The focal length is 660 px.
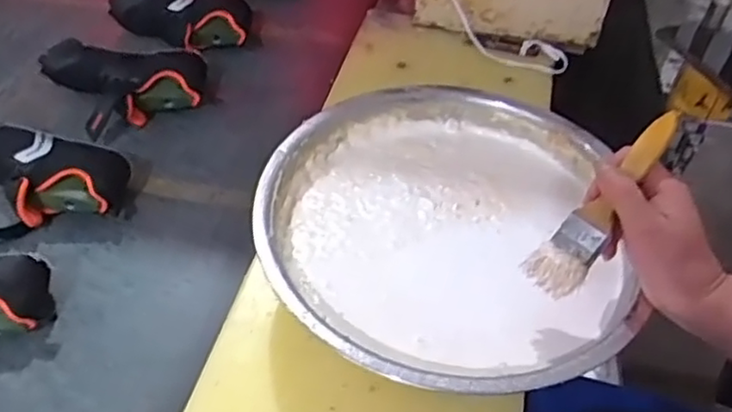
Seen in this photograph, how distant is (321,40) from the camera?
3.303 ft

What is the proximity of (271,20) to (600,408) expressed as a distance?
29.05 inches

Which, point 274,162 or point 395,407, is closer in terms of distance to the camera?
point 395,407

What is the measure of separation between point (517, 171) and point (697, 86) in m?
0.37

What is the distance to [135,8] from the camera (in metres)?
0.96

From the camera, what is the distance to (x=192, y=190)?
76.2 cm

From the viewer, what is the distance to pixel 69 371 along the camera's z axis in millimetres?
612

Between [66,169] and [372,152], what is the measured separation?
0.33 metres

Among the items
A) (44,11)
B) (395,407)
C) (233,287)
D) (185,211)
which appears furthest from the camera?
(44,11)

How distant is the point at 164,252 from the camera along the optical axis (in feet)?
2.26

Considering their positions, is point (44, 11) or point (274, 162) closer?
point (274, 162)

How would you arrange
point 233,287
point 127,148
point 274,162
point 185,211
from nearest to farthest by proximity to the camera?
point 274,162
point 233,287
point 185,211
point 127,148

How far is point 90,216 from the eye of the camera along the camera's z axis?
718mm

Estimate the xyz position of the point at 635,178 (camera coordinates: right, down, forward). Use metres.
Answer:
(0.197, -0.020, 0.484)

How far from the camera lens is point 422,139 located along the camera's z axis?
68.1 centimetres

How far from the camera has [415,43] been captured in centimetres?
90.8

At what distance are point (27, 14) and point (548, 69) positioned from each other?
82.9 cm

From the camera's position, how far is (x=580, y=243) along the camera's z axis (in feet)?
1.63

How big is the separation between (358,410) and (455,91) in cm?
33.0

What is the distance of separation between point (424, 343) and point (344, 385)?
0.277 ft

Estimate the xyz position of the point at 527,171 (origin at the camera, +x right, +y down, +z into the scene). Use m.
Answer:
(0.159, -0.034, 0.654)

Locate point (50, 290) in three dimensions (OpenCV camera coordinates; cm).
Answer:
(-30.9, 8.2, 64.9)

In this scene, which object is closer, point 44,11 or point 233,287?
point 233,287
